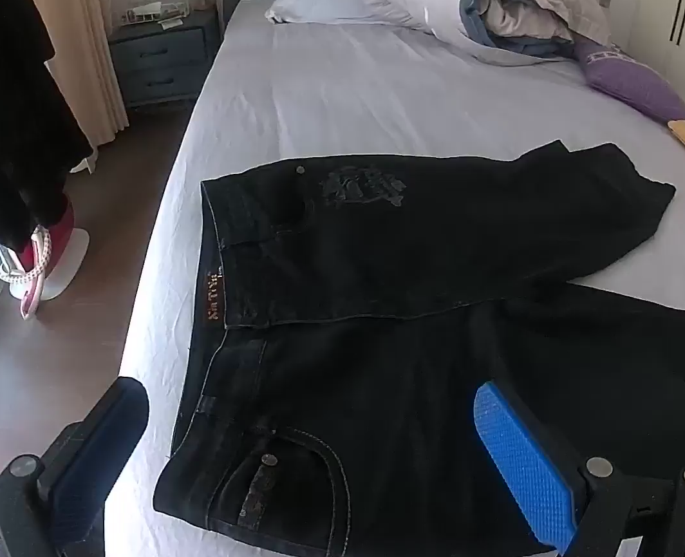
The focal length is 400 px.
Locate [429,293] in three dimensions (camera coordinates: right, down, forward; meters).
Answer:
(0.080, 0.014, 0.363)

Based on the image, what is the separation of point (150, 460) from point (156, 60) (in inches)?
68.48

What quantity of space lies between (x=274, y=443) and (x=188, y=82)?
1743 millimetres

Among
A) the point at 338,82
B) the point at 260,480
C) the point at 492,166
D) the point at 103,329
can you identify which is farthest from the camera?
the point at 103,329

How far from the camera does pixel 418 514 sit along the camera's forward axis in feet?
0.77

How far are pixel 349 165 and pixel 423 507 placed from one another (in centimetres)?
41.2

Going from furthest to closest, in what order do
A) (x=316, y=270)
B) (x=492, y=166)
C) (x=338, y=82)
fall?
1. (x=338, y=82)
2. (x=492, y=166)
3. (x=316, y=270)

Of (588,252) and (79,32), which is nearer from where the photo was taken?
(588,252)

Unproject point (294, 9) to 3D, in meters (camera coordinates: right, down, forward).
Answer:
(-0.151, -0.928, 1.149)

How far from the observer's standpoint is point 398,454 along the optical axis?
0.869 feet

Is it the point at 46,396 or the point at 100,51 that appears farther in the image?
the point at 100,51

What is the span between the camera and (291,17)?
113.1 cm

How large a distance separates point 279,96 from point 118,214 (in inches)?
38.67

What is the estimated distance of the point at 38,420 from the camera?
2.908 feet

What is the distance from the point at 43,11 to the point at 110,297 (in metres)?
1.10

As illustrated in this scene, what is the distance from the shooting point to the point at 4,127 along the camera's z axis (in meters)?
0.64

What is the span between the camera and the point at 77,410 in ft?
3.04

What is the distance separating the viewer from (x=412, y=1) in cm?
90.6

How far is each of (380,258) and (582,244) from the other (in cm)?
24.4

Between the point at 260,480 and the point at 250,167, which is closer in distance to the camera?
the point at 260,480

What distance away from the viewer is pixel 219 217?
1.457ft

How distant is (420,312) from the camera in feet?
1.15

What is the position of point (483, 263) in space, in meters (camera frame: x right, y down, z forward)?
(0.143, -0.015, 0.388)
